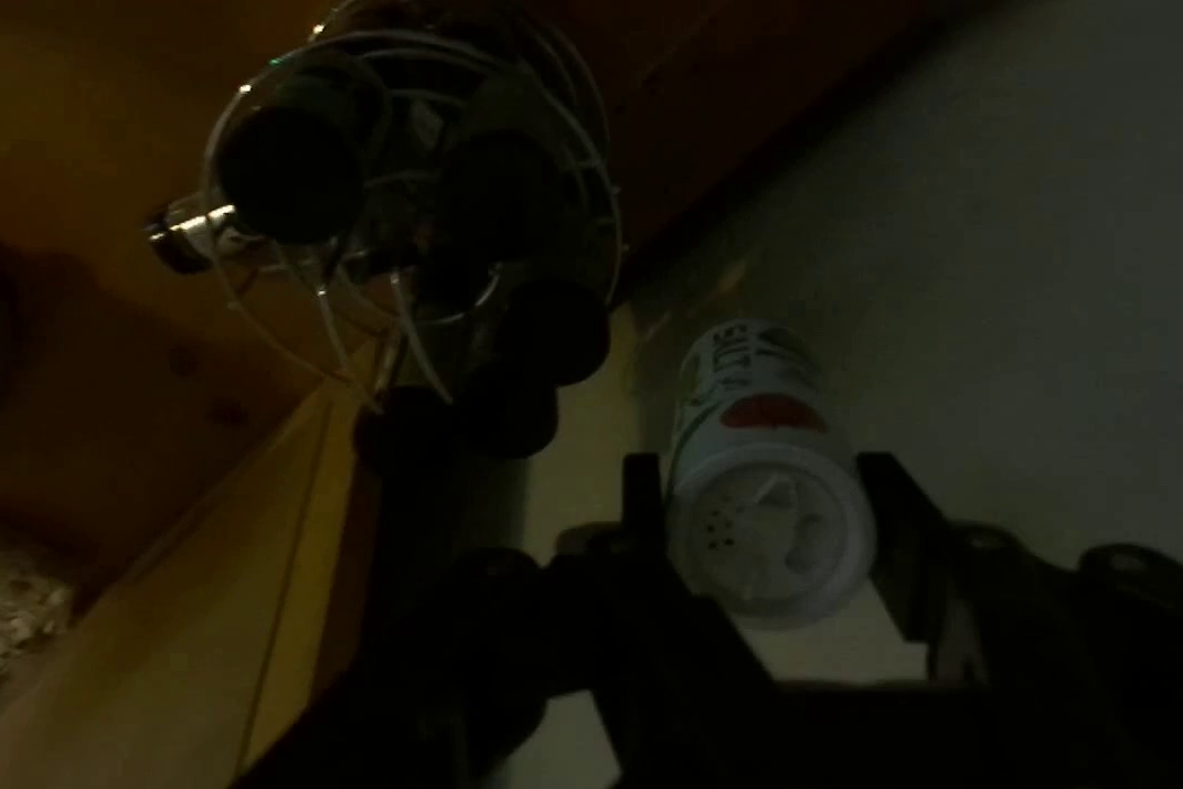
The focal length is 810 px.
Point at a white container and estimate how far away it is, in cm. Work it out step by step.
Pixel: (770, 509)
Endpoints: (670, 473), (855, 473)
Size in the image = 855 − 670 = 185 px
True size ≈ 3.6 cm
Depth = focal length × true size / size in the image = 810 × 3.6 / 185 = 15.8 cm
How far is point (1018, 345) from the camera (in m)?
0.327
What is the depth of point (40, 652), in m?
0.683
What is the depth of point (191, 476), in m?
0.656
